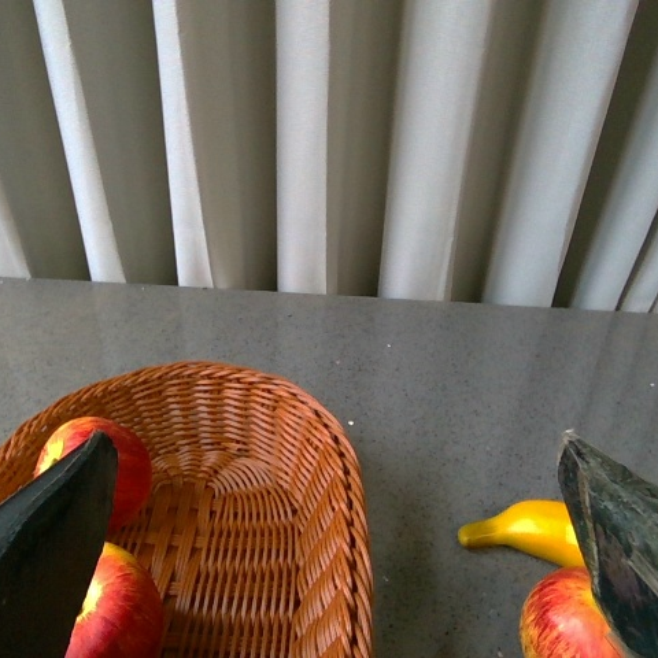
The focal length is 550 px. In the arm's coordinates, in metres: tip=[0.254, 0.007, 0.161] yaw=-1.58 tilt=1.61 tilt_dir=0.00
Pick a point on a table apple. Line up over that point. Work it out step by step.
Table apple: at (558, 624)
Spot straight below the gripper: below the picture
Offset right in the picture ≈ 0.134 m
Offset up in the picture ≈ 0.093 m
Picture right, in the arm's axes = (cos(yaw), sin(yaw)) = (cos(-1.58), sin(-1.58)) = (-0.009, -1.000)
Picture up, in the arm's axes = (-sin(yaw), cos(yaw)) = (1.000, -0.009)
Move = offset right · picture right + offset up · picture up = 0.134 · (-0.009, -1.000) + 0.093 · (1.000, -0.009) = (0.092, -0.135) m
New position = tip + move = (0.254, 0.007) + (0.092, -0.135) = (0.346, -0.128) m
Length of the move = √(0.092² + (-0.135)²) = 0.163 m
Lined up to begin with (within 0.02 m)? 0.163 ≥ 0.02, so no
